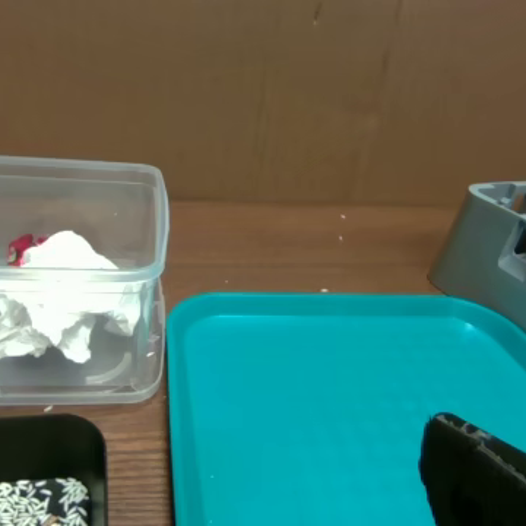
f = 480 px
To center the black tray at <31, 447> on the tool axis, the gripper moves 0.089 m left and 0.128 m down.
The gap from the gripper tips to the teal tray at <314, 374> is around 0.276 m.
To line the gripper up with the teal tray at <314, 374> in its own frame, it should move 0.087 m right and 0.156 m down.
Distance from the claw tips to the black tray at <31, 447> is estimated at 0.193 m.
